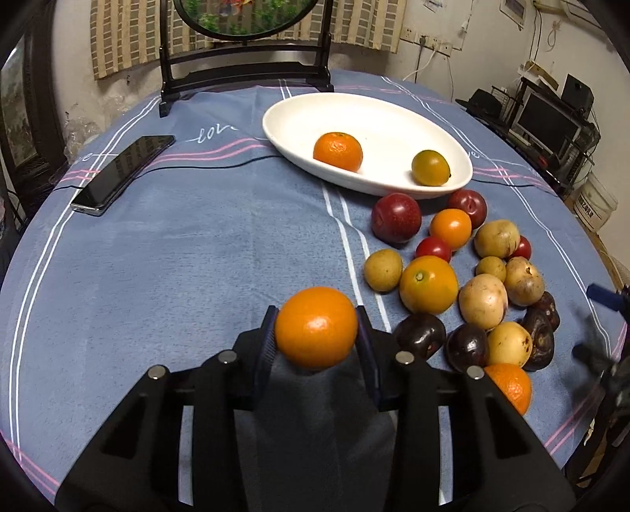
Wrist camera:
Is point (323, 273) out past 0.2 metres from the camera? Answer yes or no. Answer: no
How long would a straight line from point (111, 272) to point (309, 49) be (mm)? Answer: approximately 528 millimetres
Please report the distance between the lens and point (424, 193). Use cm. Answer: approximately 18.0 centimetres
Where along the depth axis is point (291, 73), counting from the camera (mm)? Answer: approximately 421 millimetres
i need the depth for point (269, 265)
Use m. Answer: approximately 0.156 metres
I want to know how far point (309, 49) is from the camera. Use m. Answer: approximately 0.384 metres
